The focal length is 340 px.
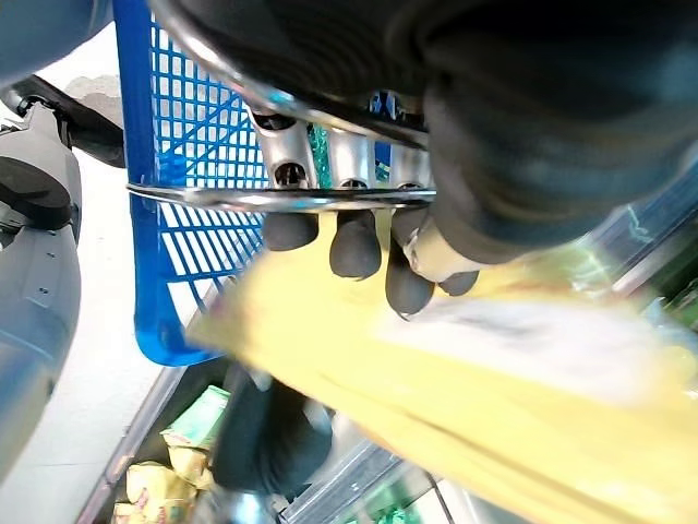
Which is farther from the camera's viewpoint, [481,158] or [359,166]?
[359,166]

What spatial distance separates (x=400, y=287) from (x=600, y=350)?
0.425 feet

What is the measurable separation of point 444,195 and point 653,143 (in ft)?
0.111

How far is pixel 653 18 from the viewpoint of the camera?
40mm

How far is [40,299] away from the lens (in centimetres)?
29.0

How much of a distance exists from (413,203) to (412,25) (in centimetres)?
6.7

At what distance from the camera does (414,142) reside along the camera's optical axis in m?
0.106

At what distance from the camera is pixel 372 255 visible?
127mm

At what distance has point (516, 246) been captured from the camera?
0.241 feet

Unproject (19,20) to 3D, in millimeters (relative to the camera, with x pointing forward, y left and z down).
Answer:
(172, 175, -135)

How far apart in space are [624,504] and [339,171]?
0.207 meters

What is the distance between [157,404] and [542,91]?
118.5 cm

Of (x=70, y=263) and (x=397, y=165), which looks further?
(x=70, y=263)

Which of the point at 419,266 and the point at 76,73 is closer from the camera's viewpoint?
the point at 419,266

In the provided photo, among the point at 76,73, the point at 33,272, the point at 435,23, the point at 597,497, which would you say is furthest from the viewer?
the point at 76,73

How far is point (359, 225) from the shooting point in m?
0.127

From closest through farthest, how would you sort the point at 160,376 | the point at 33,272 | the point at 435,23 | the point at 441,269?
the point at 435,23 → the point at 441,269 → the point at 33,272 → the point at 160,376

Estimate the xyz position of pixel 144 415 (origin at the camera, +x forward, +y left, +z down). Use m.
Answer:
(1.022, 0.628, 0.397)

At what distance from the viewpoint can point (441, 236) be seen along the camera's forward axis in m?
0.087

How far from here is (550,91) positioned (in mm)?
48

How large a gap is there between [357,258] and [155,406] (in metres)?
1.118

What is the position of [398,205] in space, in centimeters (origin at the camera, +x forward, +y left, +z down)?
(12.1, -1.5, -2.7)

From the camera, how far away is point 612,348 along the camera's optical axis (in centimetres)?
18.2
